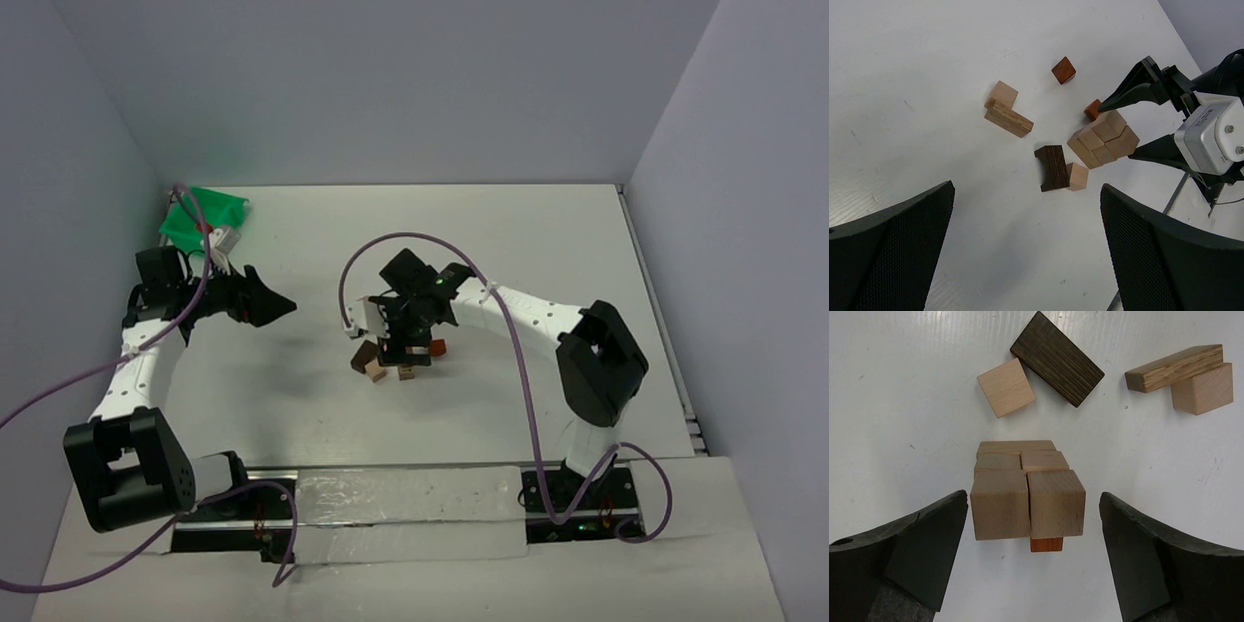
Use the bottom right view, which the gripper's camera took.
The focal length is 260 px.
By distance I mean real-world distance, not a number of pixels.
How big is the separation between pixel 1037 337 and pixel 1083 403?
0.224ft

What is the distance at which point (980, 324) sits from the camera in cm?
17.8

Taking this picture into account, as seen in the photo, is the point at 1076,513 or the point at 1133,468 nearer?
the point at 1076,513

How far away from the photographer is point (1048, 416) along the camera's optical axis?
0.208 meters

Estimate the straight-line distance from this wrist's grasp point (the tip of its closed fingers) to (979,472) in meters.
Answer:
0.036

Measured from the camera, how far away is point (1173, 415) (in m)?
0.221

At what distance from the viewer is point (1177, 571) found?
60mm

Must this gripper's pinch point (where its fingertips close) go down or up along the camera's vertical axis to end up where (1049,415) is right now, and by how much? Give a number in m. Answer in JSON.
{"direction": "up", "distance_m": 0.059}

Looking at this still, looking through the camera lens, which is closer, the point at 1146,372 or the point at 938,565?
the point at 938,565

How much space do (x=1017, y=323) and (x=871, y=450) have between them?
15.1 cm

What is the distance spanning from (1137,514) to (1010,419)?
13.3 cm

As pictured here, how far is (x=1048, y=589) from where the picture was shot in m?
0.280

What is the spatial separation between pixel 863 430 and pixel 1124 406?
0.210m

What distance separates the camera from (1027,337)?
0.159 meters

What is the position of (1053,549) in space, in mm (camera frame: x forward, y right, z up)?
(238, 10, -79)

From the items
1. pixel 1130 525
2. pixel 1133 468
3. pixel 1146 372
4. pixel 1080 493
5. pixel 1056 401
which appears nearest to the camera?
pixel 1130 525

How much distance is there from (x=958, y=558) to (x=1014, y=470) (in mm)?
145

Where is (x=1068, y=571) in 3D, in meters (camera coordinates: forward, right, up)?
(0.274, 0.028, -0.114)

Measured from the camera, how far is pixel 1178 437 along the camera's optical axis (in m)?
0.229

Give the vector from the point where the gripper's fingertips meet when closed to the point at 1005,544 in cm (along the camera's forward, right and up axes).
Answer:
(10.2, -3.0, -6.0)

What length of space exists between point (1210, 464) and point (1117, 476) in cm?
9.4

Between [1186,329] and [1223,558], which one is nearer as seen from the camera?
[1223,558]

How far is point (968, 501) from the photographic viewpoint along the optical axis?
221 mm

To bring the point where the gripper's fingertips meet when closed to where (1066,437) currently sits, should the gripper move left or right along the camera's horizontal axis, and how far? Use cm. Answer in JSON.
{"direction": "right", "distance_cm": 2.6}

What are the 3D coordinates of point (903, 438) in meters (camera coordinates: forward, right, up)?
(0.201, -0.110, 0.021)

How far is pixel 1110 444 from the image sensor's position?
0.224 metres

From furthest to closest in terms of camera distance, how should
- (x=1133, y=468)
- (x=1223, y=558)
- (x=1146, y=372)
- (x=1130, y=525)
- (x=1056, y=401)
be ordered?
(x=1133, y=468) → (x=1056, y=401) → (x=1146, y=372) → (x=1130, y=525) → (x=1223, y=558)
